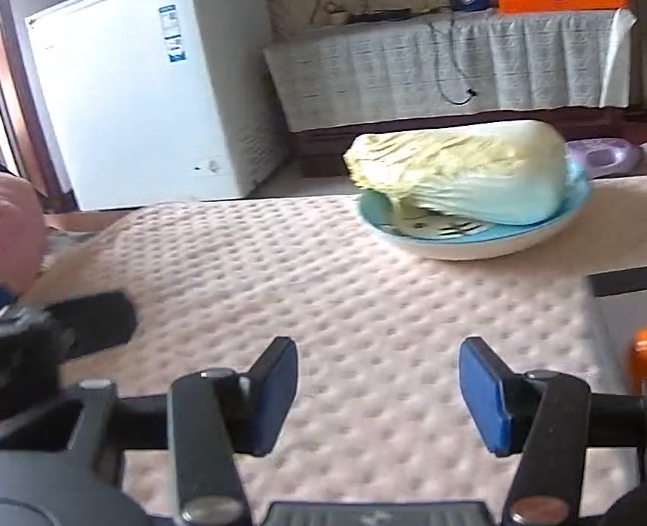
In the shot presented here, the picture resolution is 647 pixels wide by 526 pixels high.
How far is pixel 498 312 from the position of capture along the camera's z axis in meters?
0.363

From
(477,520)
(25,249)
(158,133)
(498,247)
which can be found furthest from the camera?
(158,133)

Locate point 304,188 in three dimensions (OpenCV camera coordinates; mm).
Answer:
(-68, -264, 1990)

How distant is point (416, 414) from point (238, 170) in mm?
1725

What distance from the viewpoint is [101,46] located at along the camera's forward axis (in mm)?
1815

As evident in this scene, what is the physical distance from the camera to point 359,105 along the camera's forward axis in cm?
186.3

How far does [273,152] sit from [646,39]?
150.2cm

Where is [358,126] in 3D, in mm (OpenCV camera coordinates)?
(118, -476, 1909)

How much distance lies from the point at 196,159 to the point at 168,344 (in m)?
1.612

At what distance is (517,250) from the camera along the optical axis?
1.315 ft

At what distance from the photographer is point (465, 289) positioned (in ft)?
1.299

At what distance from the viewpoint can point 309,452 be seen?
29.1 cm

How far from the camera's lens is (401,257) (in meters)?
0.460

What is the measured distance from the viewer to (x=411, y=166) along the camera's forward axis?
463mm

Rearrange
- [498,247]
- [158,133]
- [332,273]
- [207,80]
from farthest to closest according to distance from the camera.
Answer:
[158,133] → [207,80] → [332,273] → [498,247]

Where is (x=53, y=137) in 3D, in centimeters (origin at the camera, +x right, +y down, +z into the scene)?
(-120.3, -52.3, 222.6)

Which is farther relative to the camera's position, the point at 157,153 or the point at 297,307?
the point at 157,153

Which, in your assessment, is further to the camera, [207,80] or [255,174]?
[255,174]

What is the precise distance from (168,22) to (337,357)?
5.468 ft

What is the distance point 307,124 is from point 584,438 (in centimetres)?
197.8

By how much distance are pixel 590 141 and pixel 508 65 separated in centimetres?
35.1

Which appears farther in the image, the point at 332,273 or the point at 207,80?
the point at 207,80

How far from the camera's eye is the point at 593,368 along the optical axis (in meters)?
0.289
